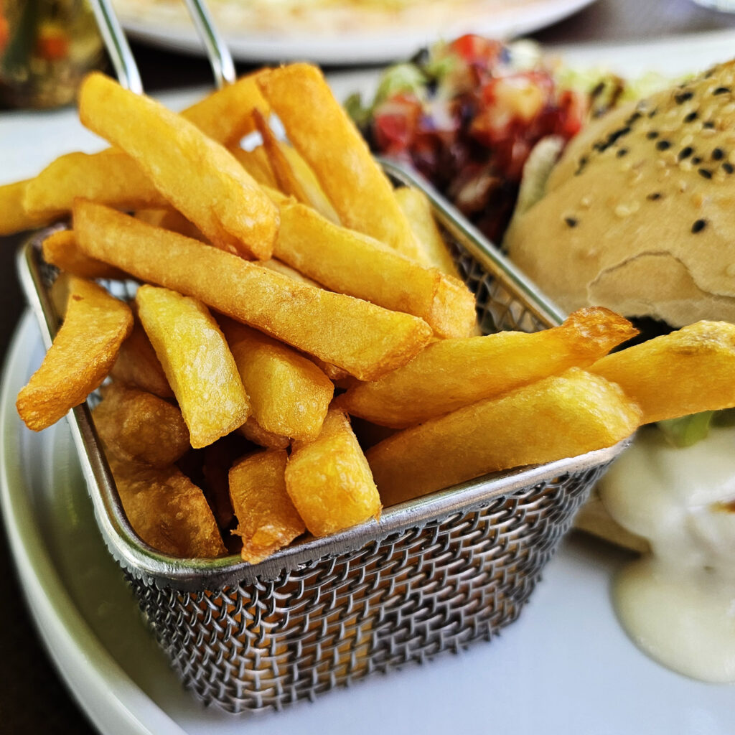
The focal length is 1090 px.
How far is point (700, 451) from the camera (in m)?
0.26
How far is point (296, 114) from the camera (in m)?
0.24
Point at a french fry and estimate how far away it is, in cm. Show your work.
Pixel: (256, 296)
Opposite edges: (74, 222), (412, 357)
Apparent size = sqrt((412 - 74)**2 + (357 - 222)**2) = 364 px
Real size ~ 7.1 cm
Distance = focal length * real size / apparent size = 1090 * 7.1 / 364 = 21.3 cm
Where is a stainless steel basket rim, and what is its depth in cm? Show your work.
Pixel: (291, 555)
Opposite edges: (84, 466), (613, 458)
Apparent size = sqrt((613 - 84)**2 + (466 - 458)**2) = 529 px
Real size ~ 9.8 cm
Distance = focal length * real size / apparent size = 1090 * 9.8 / 529 = 20.2 cm
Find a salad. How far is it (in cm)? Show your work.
Pixel: (481, 118)
Opposite edges: (367, 136), (655, 81)
Apparent size = sqrt((655 - 367)**2 + (136 - 81)**2) = 293 px
Real size ~ 10.0 cm
Distance = focal length * real size / apparent size = 1090 * 10.0 / 293 = 37.2 cm
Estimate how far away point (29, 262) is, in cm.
26.8
